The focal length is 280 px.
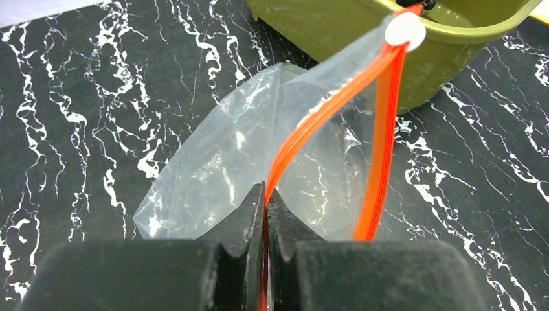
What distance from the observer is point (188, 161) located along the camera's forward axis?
366 millimetres

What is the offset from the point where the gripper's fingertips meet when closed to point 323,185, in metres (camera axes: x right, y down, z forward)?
(0.077, 0.019, 0.243)

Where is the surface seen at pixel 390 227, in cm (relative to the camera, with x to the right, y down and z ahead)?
(14.6, 8.3, 33.7)

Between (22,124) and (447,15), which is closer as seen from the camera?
(22,124)

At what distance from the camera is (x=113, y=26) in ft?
1.544

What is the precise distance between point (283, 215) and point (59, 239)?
0.349 meters

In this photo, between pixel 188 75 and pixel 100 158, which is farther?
pixel 188 75

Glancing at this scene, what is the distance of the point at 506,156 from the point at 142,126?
0.504 meters

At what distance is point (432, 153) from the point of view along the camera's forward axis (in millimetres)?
378

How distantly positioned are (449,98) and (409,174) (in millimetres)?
148

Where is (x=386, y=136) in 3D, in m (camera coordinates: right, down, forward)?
(0.066, -0.012, 0.158)

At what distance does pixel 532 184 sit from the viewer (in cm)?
36.0

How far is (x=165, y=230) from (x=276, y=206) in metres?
0.259

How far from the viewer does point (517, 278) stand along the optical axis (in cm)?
31.4

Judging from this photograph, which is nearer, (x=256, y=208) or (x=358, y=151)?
(x=256, y=208)

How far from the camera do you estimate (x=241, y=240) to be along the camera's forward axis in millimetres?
82

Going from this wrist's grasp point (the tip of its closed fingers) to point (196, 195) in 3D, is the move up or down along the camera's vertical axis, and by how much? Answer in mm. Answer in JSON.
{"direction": "down", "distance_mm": 28}

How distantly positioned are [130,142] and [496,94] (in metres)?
0.540

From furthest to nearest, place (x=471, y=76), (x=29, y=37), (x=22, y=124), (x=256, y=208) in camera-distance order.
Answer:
1. (x=29, y=37)
2. (x=471, y=76)
3. (x=22, y=124)
4. (x=256, y=208)

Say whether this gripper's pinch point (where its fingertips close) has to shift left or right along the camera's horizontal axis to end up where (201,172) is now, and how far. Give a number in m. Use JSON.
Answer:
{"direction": "left", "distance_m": 0.086}

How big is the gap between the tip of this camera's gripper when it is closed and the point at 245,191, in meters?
0.223

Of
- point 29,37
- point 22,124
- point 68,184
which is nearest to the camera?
point 68,184

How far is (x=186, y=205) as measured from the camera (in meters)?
0.344

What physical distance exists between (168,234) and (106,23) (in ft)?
1.264

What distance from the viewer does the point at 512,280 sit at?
31.4cm

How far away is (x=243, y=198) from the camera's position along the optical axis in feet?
1.192

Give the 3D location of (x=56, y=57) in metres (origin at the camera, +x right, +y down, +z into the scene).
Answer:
(-0.341, -0.162, 0.443)
